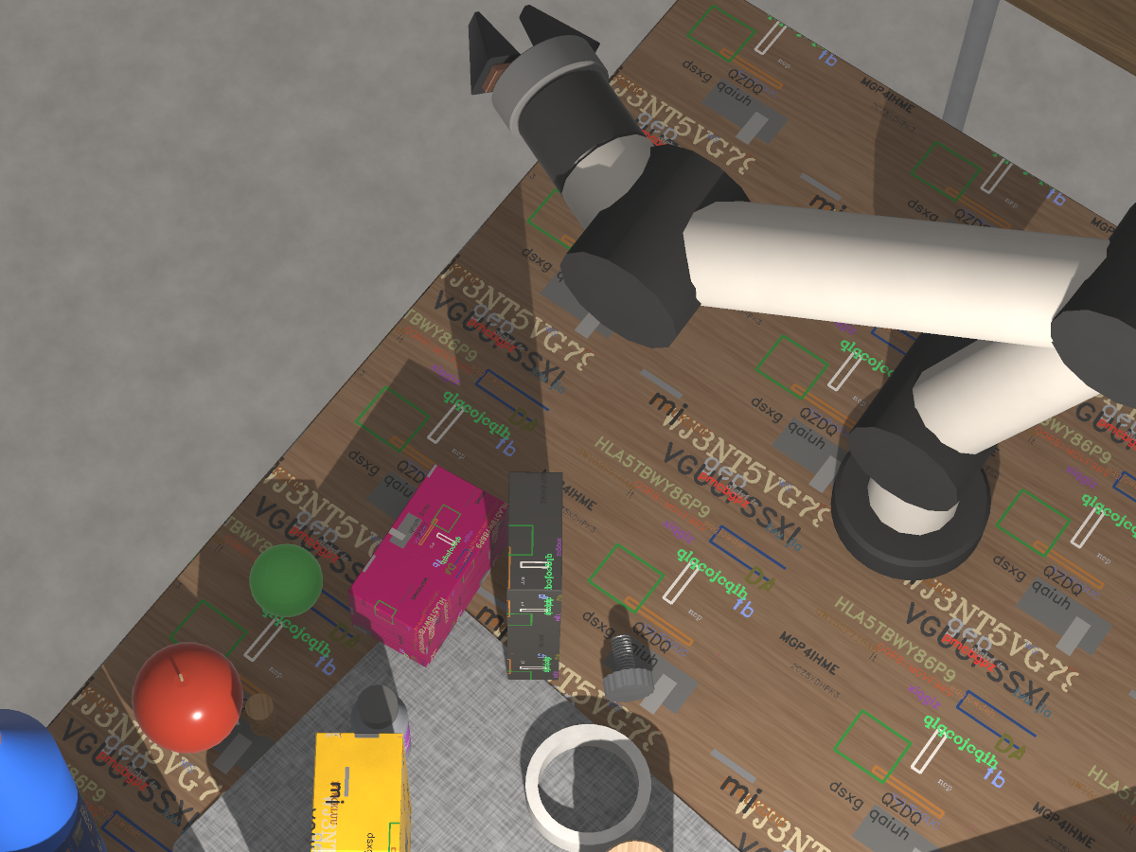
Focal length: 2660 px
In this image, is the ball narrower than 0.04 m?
No
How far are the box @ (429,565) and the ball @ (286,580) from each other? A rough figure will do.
0.1 m
